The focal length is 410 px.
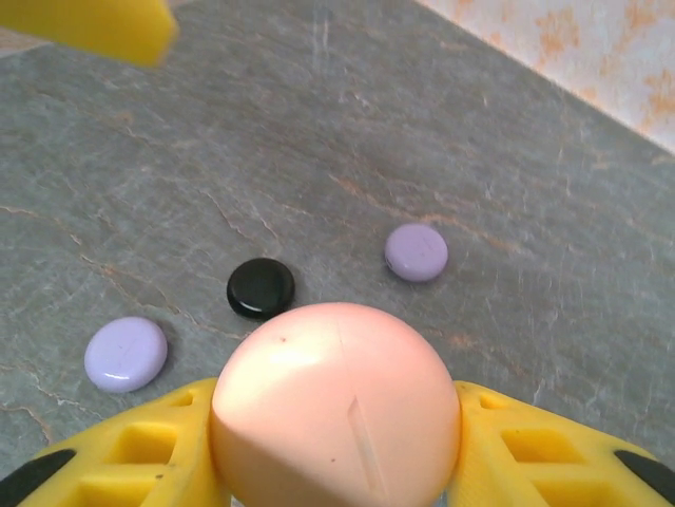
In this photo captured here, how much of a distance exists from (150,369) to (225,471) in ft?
0.727

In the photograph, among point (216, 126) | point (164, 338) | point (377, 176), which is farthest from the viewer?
point (216, 126)

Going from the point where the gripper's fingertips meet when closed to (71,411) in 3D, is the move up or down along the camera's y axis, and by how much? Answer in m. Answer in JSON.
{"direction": "down", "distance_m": 0.066}

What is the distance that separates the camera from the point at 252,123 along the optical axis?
0.418m

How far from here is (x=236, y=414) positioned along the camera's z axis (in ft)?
0.244

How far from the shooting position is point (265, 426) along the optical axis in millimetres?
73

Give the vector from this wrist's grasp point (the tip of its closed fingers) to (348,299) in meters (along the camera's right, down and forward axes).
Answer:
(0.005, 0.002, 0.220)

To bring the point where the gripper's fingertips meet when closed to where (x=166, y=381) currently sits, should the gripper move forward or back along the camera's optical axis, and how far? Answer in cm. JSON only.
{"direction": "forward", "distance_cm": 17.8}

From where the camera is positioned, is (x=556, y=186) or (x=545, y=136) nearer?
(x=556, y=186)

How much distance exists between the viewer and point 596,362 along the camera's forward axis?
29.6 cm

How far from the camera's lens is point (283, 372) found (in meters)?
0.074

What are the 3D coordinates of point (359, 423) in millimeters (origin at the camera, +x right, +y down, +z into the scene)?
(3, 30, 72)

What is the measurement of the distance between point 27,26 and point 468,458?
144 millimetres

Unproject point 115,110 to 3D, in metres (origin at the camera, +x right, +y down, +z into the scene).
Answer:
(-0.231, -0.142, 0.417)

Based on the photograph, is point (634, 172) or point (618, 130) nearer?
point (634, 172)

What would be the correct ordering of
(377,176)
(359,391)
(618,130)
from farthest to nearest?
(618,130) → (377,176) → (359,391)

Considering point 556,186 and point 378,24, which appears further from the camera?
point 378,24

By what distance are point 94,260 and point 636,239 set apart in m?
0.458

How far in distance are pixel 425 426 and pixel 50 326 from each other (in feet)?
1.008

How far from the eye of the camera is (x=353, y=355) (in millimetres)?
74

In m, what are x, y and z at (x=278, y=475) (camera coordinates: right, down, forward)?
(-0.011, 0.041, 0.074)

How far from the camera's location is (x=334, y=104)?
1.453 feet

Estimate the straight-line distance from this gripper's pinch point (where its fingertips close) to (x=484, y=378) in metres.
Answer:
0.223

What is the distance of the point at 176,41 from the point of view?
49.3cm

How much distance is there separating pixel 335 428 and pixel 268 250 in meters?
0.269

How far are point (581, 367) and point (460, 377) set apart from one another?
9.1 cm

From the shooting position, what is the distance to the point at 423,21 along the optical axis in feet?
1.819
